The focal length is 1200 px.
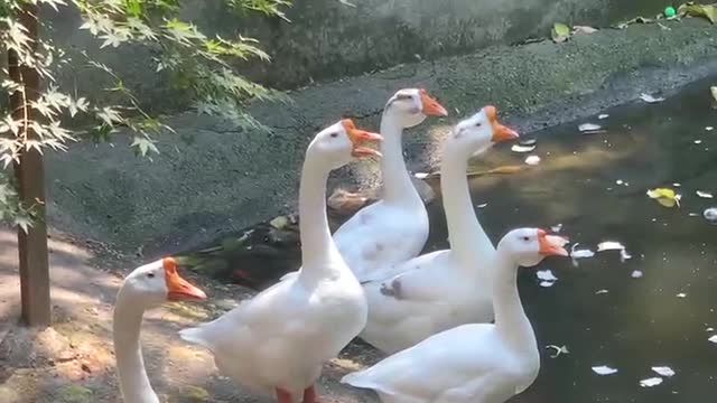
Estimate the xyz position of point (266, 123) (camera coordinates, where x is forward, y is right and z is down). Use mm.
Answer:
(6836, -528, -444)

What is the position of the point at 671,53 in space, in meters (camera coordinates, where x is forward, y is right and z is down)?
(8.60, 2.25, -1.07)

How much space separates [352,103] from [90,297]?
9.48 ft

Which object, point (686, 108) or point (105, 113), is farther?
point (686, 108)

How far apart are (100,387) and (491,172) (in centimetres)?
332

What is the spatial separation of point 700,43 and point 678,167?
2222 millimetres

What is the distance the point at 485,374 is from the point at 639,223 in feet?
8.15

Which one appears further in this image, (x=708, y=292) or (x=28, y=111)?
(x=708, y=292)

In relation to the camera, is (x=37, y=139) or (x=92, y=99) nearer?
(x=37, y=139)

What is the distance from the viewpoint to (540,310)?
521 centimetres

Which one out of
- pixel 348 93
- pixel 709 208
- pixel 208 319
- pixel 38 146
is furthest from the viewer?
pixel 348 93

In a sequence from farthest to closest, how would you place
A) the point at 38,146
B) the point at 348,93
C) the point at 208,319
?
the point at 348,93, the point at 208,319, the point at 38,146

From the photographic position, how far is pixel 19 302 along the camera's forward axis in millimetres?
4547

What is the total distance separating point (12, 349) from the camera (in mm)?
4152

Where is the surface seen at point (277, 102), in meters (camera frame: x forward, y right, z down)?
(6.91, -0.47, -0.57)

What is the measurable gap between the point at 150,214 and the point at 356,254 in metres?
1.67

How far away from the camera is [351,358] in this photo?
4906mm

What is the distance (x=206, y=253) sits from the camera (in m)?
5.96

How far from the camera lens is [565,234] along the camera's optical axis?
6004mm

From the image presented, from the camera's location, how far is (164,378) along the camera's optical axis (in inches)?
168

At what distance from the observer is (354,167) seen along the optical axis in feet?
22.4

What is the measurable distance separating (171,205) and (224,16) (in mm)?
1368

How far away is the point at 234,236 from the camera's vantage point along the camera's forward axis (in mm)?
6164
